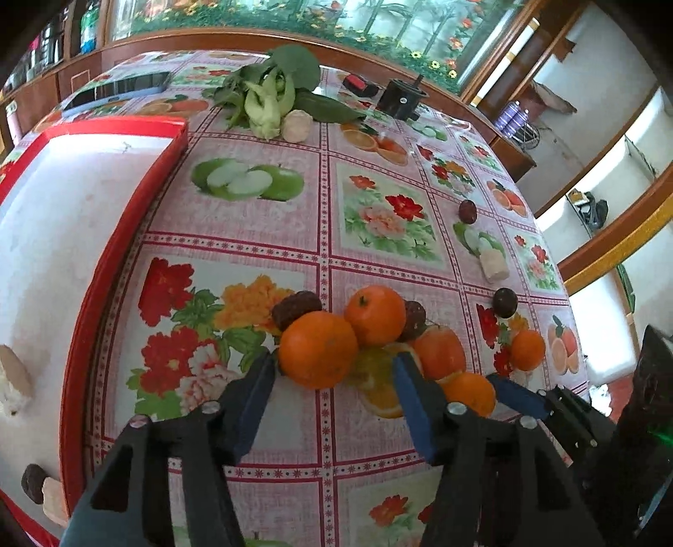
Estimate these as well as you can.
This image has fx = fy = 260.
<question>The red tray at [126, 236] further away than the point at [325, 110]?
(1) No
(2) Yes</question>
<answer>1</answer>
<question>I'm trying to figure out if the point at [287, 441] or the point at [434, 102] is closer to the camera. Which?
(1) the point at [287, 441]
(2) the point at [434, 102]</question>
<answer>1</answer>
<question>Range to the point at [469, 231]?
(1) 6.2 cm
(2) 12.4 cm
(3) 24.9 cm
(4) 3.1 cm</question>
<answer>3</answer>
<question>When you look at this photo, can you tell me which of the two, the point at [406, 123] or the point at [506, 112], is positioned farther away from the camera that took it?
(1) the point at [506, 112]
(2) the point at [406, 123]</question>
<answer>1</answer>
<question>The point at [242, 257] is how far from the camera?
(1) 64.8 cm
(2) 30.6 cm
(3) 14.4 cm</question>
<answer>3</answer>
